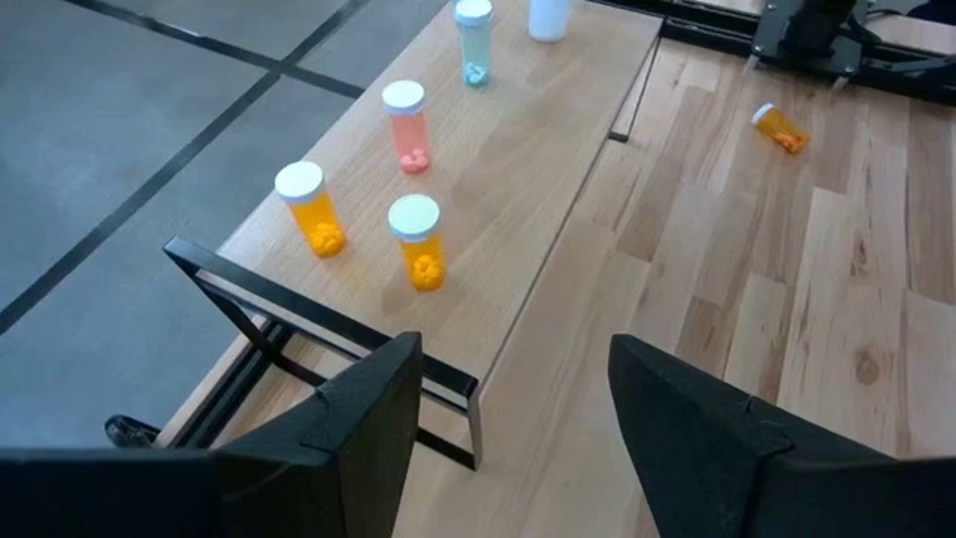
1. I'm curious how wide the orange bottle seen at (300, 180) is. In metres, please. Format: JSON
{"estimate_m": 0.023}
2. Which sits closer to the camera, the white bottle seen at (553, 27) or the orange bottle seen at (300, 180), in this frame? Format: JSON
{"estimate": "orange bottle"}
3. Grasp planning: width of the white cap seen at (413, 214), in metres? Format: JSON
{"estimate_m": 0.026}
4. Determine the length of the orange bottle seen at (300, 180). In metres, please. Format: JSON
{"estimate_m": 0.062}
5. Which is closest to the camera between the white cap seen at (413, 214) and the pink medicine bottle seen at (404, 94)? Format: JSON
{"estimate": "white cap"}
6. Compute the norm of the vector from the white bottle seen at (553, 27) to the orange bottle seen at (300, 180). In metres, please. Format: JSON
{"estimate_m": 0.275}
